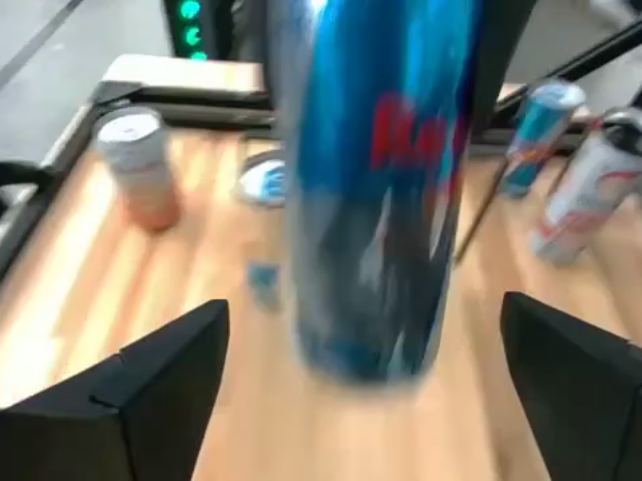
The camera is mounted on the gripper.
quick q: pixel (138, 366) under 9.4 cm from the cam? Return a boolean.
True
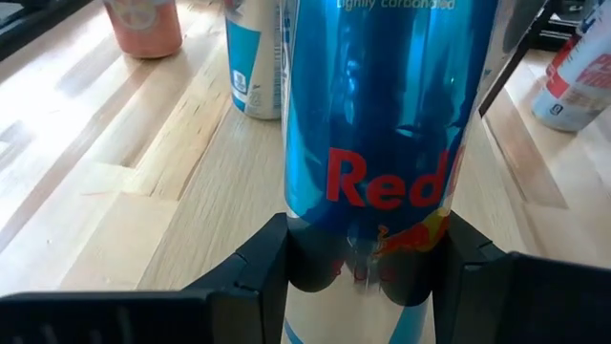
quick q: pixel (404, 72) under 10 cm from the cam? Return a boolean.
True
